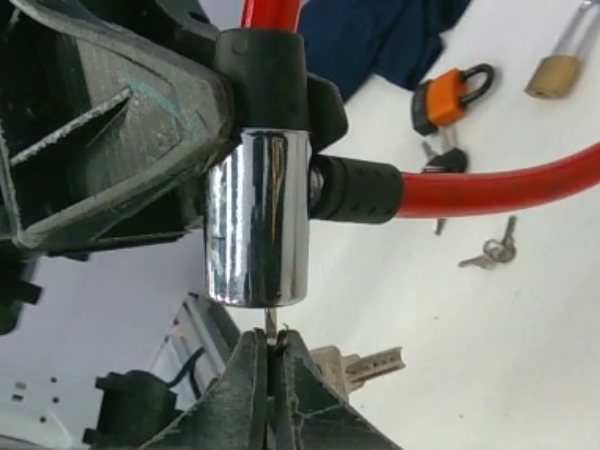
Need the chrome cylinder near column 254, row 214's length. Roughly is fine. 37 mm
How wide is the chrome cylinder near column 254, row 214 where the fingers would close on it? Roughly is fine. 22 mm
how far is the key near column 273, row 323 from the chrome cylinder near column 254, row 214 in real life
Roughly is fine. 26 mm
